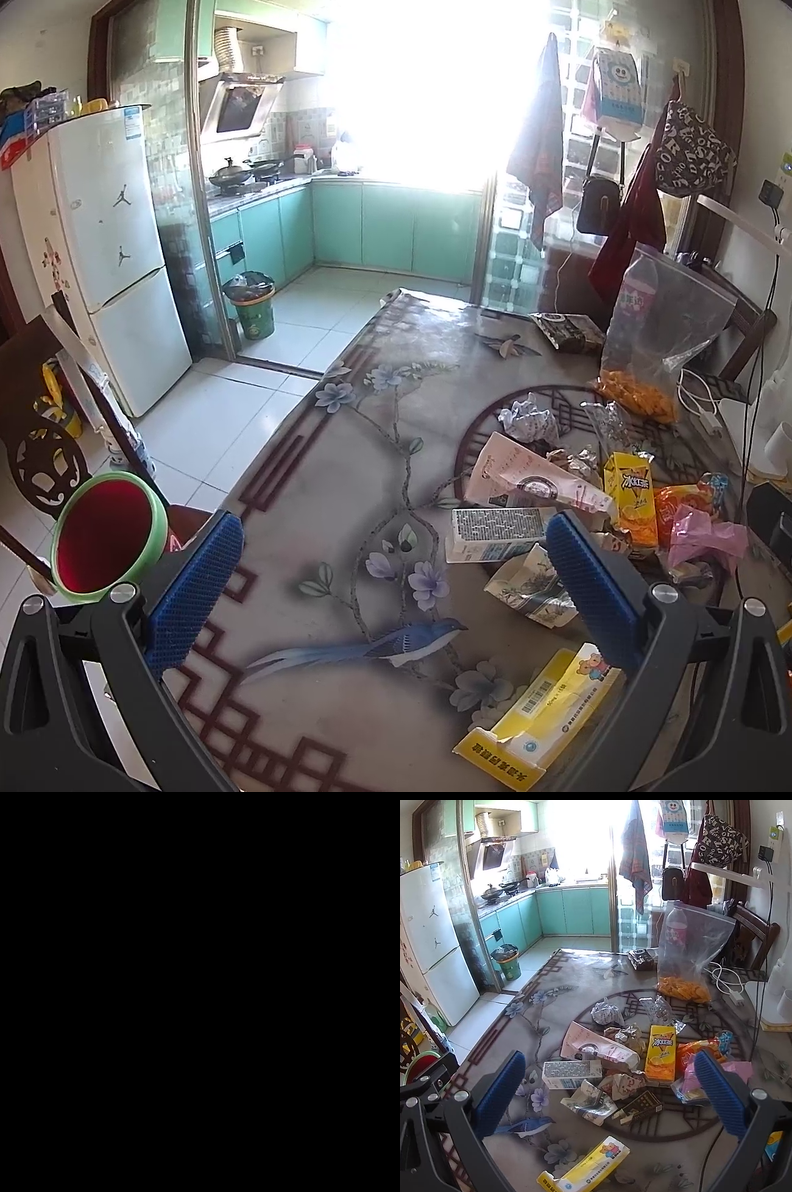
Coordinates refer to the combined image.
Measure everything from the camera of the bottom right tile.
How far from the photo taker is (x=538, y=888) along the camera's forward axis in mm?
2644

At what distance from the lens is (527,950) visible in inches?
107.70

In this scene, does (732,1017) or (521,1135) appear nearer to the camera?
(521,1135)

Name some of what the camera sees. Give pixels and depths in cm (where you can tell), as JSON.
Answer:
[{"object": "pink paper bag", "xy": [598, 1046], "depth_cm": 38.1}, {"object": "yellow box", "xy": [583, 1172]}, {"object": "white cable", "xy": [725, 984]}, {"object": "yellow drink carton", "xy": [659, 1053], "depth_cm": 38.3}, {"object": "patterned table", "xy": [550, 997], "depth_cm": 62.4}]

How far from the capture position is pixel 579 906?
2.615 m

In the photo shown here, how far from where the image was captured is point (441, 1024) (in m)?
1.548

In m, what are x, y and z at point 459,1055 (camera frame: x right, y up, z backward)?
(-1.124, -0.489, -1.360)

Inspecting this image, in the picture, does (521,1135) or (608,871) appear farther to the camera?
(608,871)

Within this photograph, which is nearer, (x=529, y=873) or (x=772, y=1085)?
(x=772, y=1085)

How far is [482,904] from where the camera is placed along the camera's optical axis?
85.98 inches

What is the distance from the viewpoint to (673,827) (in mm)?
685

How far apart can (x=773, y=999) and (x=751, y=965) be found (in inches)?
9.96

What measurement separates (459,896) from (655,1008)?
191.7 cm

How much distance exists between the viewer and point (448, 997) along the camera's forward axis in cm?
153.8

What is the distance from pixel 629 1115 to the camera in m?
0.324

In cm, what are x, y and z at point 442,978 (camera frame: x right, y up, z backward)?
(-136.4, 14.7, -144.6)

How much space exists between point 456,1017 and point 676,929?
1.966 meters

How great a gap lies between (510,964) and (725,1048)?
6.965ft
